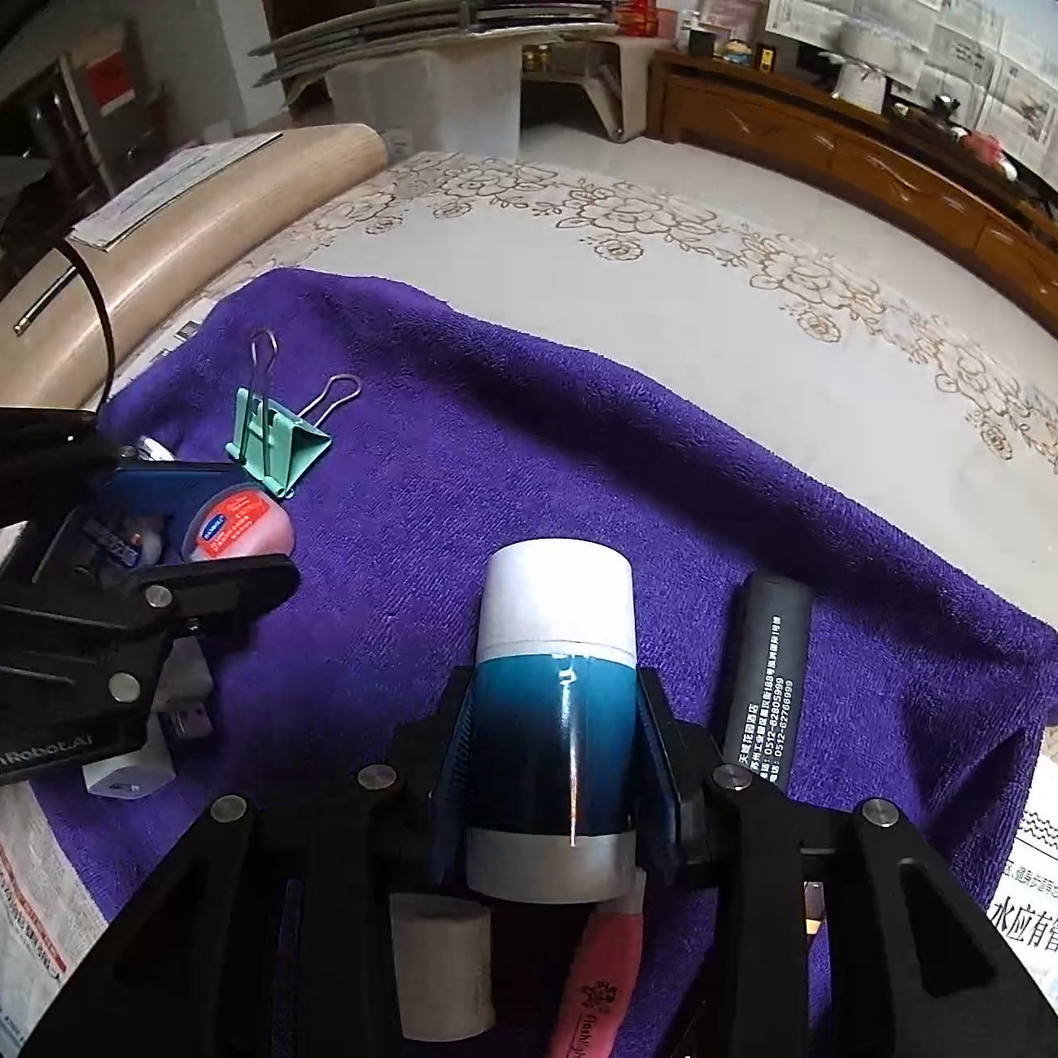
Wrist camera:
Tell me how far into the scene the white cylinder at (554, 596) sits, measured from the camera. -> 10.1 cm
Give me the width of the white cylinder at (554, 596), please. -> 3.3 cm
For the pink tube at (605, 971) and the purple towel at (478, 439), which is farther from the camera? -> the purple towel
